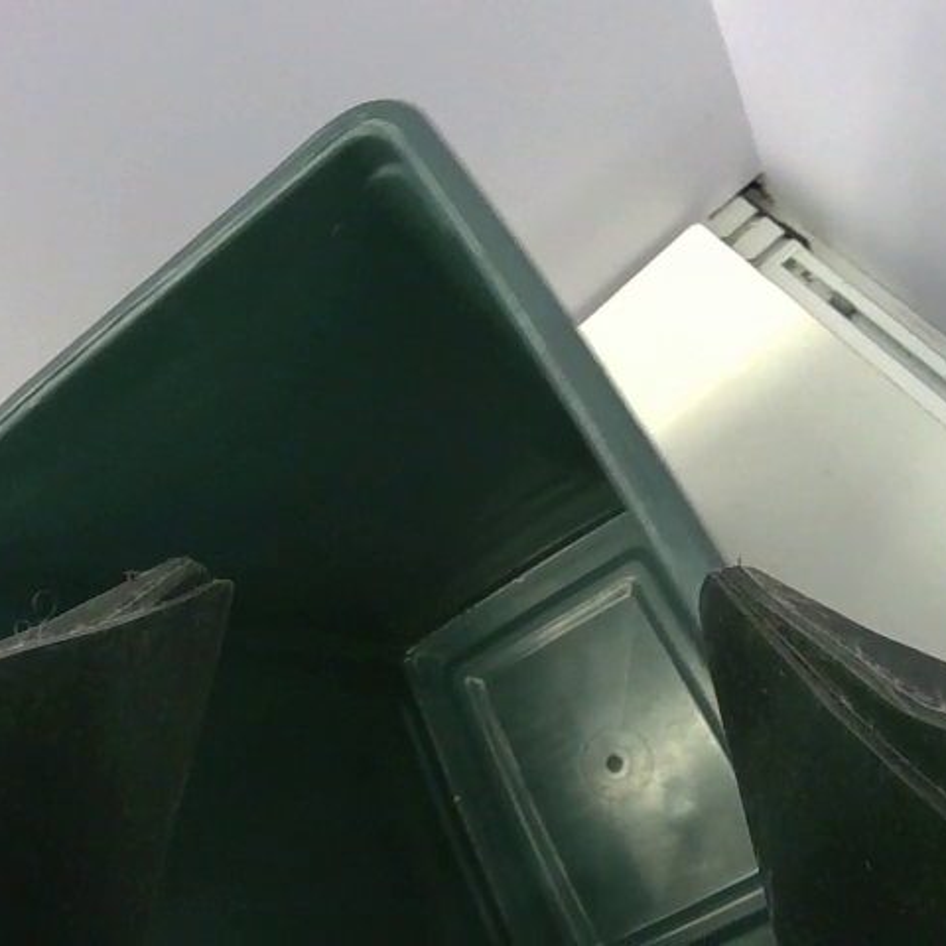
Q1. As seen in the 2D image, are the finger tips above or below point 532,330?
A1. The finger tips appear below point 532,330 in the 2D image.

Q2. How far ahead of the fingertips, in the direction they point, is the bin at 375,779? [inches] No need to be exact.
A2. 3 inches along the approach axis.

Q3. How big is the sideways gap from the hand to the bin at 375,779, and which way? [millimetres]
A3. 52 millimetres left, approximately.

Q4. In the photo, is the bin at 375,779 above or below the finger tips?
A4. The bin at 375,779 appears below the finger tips in the photo.

